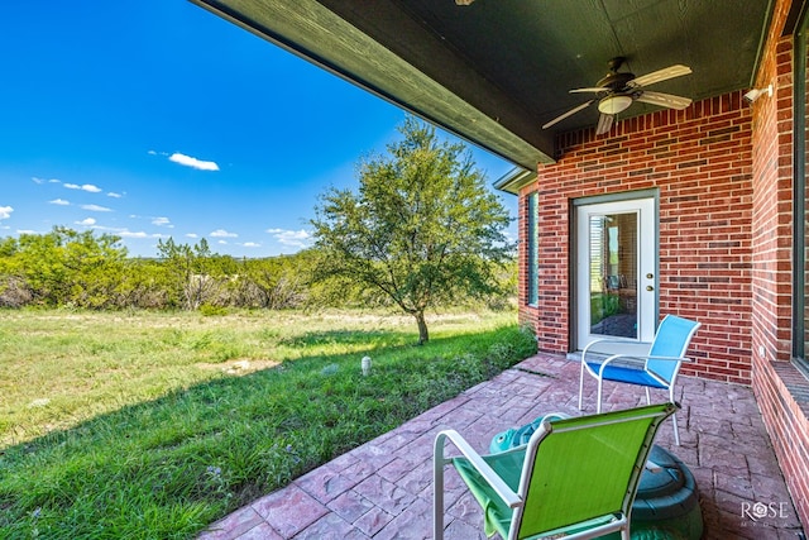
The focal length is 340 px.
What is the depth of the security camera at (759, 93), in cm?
272.9
